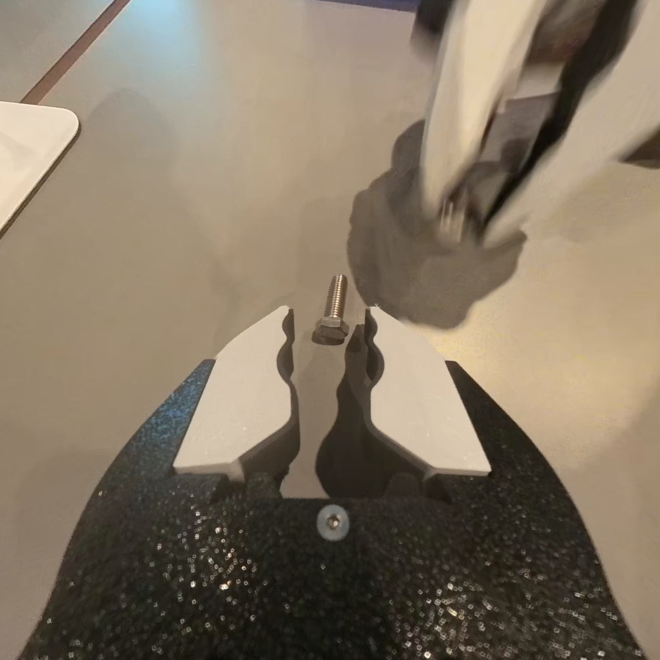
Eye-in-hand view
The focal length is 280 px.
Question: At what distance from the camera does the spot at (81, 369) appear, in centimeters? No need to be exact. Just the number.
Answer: 16

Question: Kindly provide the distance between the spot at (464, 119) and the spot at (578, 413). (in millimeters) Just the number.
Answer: 138

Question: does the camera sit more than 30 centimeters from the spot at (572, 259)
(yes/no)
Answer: No.

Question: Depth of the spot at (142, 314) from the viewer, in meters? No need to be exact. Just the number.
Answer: 0.17

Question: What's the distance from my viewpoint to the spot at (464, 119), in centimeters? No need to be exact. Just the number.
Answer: 9

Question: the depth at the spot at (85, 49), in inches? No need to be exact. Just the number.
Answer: 11

